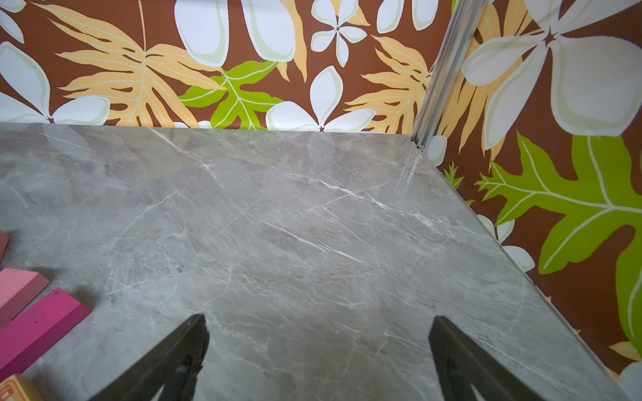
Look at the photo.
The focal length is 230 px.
how far is the hand from the magenta block @ (52, 326) at the finger tips
Reply in plain English.
Answer: Around 0.198 metres to the magenta block @ (52, 326).
